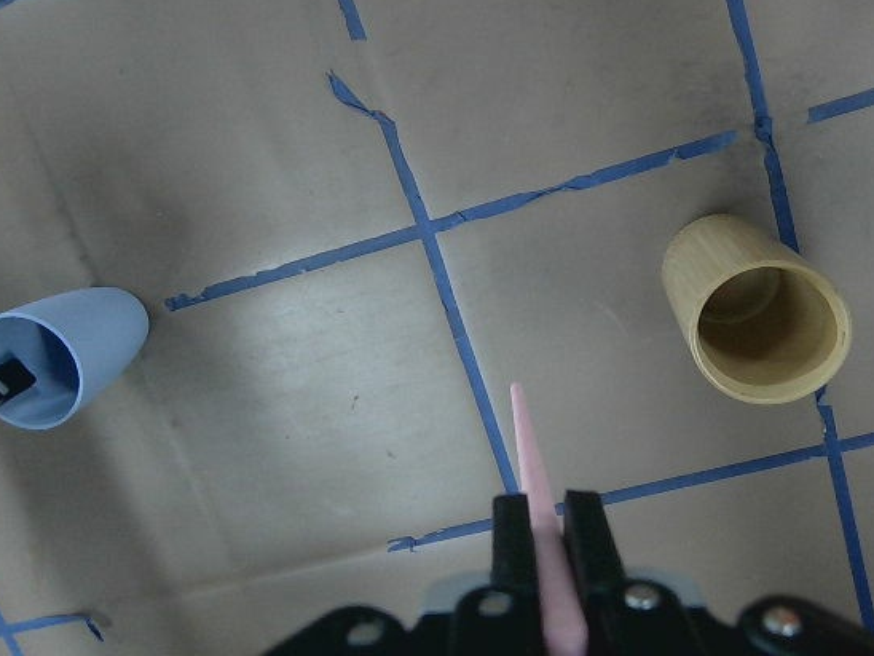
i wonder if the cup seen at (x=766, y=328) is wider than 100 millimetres No.
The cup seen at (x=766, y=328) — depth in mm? Approx. 481 millimetres.
